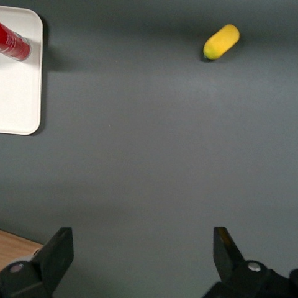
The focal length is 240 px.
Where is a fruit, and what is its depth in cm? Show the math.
Pixel: (220, 43)
Opposite edges: (204, 57), (237, 28)
Size in the image = √((237 - 204)² + (57 - 28)²) = 44 px
True size ≈ 8.9 cm
Distance from the camera = focal length × true size / size in the image = 240 × 8.9 / 44 = 48.5 cm
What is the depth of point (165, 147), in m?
0.57
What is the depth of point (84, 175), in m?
0.57
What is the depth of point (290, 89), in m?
0.57
